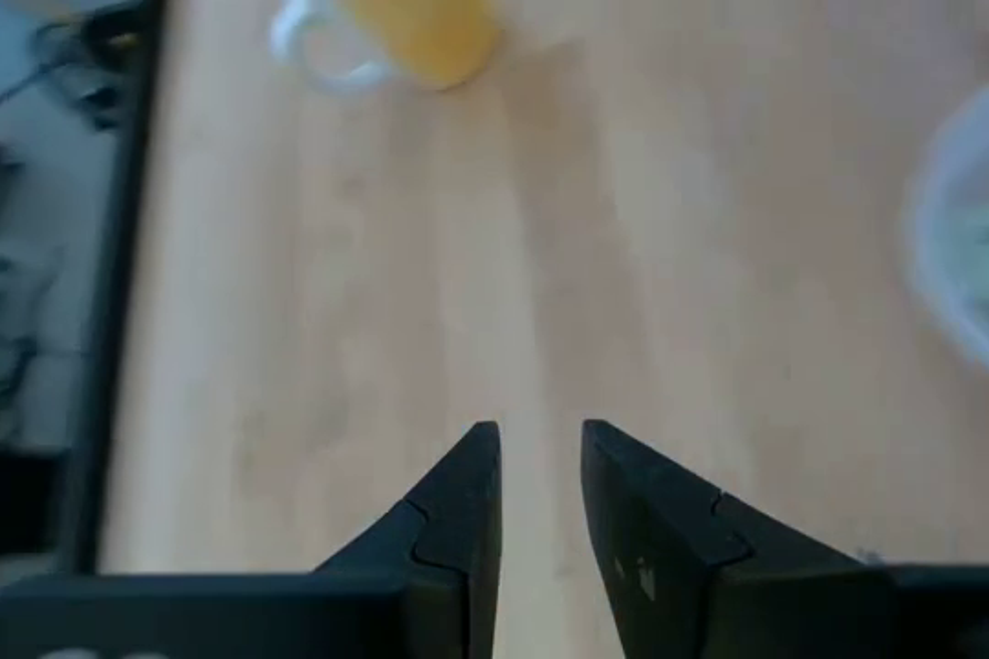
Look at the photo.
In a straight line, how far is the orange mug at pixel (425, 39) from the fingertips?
25.0 cm from the fingertips.
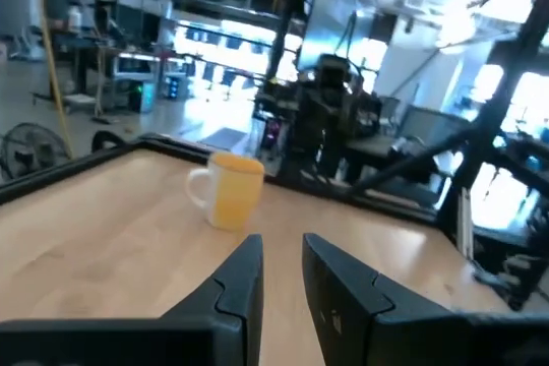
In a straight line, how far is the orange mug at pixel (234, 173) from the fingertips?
36.1 cm from the fingertips.
